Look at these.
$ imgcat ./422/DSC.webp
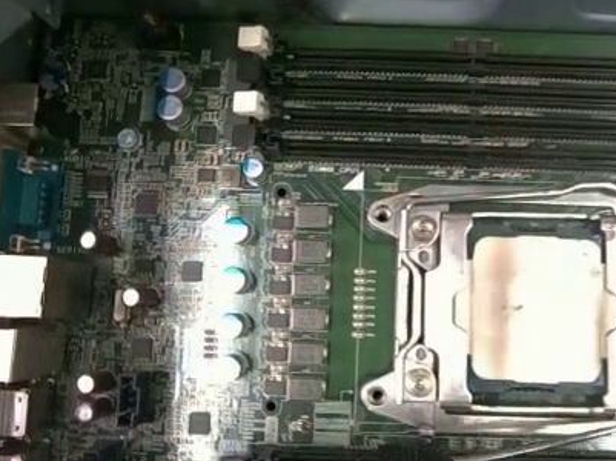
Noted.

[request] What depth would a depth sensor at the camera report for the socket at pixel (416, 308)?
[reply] about 183 millimetres
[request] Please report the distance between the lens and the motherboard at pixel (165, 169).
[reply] about 203 millimetres
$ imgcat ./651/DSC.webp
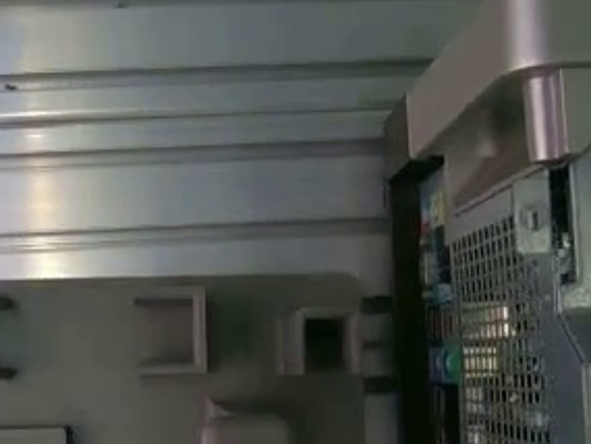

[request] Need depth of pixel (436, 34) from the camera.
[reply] about 438 millimetres
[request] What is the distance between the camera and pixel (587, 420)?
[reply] about 241 millimetres
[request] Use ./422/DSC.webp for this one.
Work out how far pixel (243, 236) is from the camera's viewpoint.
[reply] about 189 millimetres
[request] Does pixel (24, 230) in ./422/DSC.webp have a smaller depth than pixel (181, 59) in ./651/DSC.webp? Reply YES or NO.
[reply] YES
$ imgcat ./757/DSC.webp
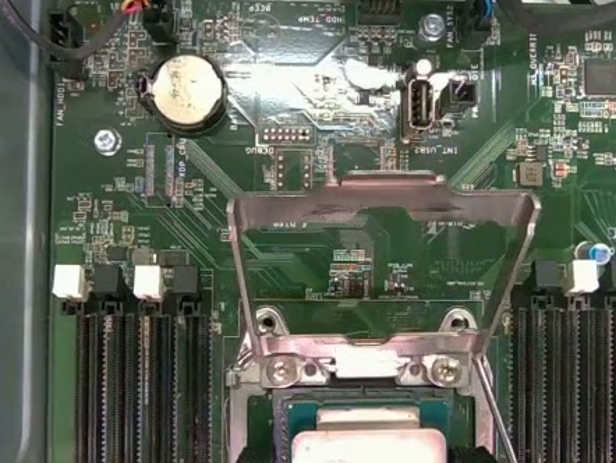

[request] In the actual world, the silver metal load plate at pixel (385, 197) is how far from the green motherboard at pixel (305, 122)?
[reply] about 32 millimetres
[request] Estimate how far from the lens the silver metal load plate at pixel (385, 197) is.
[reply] about 163 millimetres
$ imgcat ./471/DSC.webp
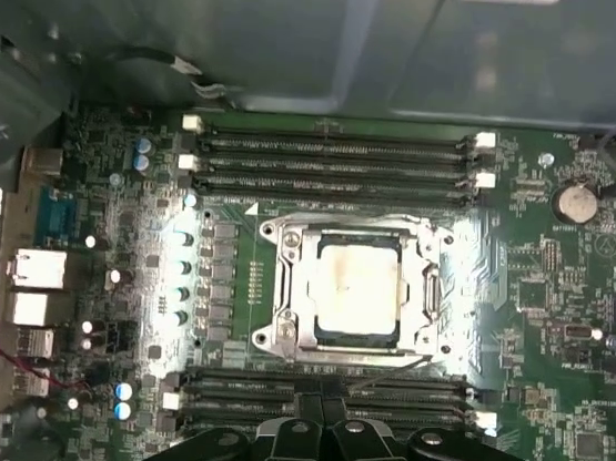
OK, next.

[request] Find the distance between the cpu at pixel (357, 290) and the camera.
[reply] about 222 millimetres
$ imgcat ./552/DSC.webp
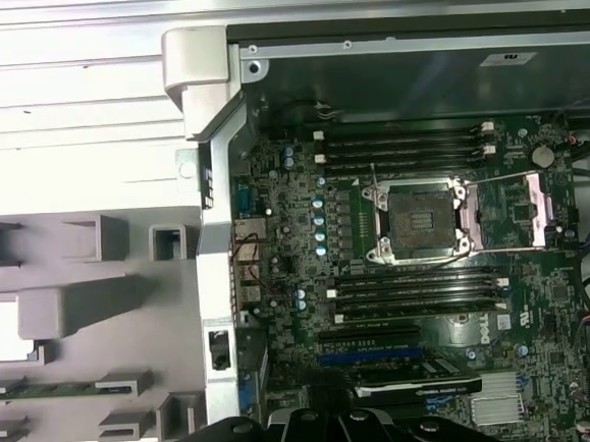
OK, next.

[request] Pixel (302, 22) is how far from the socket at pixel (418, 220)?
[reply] about 206 millimetres
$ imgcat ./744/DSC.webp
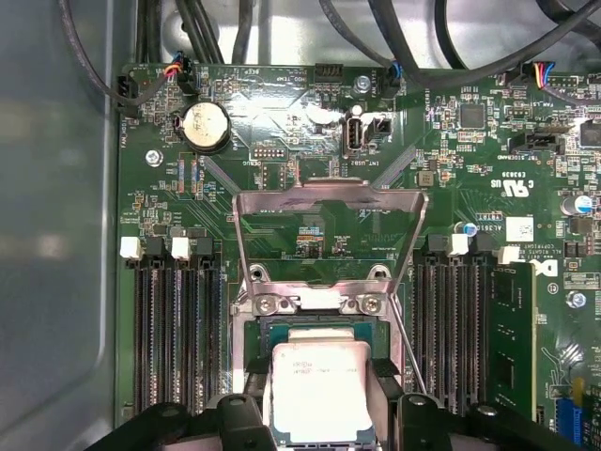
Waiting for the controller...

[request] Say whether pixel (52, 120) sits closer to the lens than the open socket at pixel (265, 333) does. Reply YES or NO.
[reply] YES
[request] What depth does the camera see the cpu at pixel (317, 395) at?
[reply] about 152 millimetres
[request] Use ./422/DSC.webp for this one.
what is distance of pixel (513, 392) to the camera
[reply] about 177 millimetres
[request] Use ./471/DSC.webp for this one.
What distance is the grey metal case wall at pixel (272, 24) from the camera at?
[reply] about 165 millimetres
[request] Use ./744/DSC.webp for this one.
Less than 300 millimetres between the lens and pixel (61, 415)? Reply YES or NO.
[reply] YES
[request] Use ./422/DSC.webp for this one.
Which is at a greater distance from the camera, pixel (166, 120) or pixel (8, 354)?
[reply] pixel (166, 120)
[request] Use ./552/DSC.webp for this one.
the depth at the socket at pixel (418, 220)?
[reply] about 356 millimetres
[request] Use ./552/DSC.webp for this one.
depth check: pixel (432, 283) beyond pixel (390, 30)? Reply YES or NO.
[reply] YES
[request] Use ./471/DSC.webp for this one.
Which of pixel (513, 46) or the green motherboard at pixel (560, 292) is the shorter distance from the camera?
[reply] pixel (513, 46)
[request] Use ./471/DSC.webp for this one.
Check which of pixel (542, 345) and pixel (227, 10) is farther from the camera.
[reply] pixel (542, 345)
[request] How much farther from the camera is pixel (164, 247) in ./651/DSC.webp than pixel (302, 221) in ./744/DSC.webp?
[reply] 231 millimetres
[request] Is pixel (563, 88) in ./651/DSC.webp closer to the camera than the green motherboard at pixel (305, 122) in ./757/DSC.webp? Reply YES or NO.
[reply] NO
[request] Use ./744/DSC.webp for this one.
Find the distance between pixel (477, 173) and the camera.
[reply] about 173 millimetres
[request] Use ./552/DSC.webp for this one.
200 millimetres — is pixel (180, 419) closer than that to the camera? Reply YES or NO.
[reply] NO
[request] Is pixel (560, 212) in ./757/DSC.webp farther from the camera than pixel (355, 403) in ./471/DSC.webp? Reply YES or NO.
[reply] NO
